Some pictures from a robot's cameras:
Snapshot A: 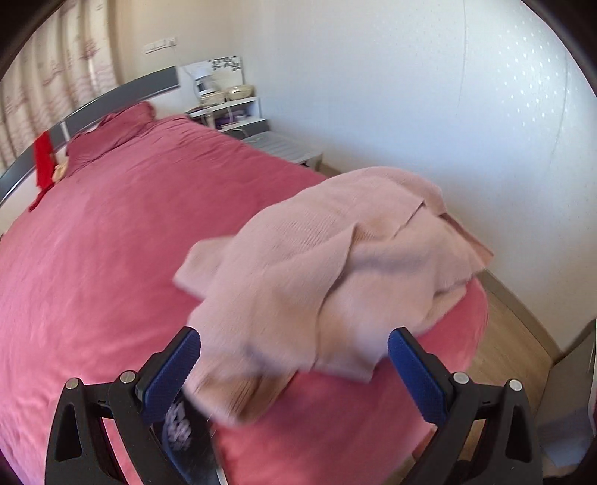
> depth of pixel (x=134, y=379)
6.2 cm.
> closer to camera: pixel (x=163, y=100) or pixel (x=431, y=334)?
Pixel (x=431, y=334).
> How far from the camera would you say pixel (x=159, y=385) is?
6.6 cm.
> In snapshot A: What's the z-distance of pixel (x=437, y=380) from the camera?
6.5 cm.
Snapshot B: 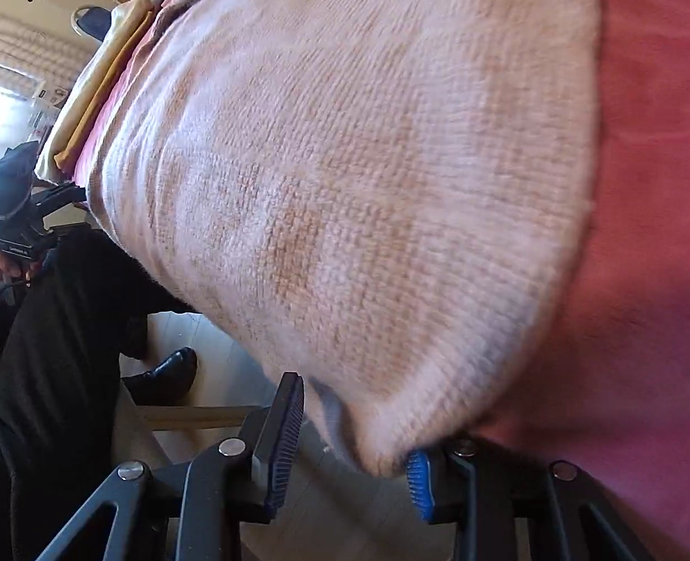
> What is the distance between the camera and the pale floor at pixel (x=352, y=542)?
66.2 cm.
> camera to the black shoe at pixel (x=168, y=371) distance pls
97.2 cm.
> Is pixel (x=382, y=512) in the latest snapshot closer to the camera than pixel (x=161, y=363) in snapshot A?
No.
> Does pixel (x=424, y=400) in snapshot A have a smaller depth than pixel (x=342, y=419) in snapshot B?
Yes.
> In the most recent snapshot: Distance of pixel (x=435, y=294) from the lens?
7.8 cm.
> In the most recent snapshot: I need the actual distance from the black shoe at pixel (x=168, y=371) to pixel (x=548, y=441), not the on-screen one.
111.8 cm.
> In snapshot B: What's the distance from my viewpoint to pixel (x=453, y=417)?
7.6 cm.
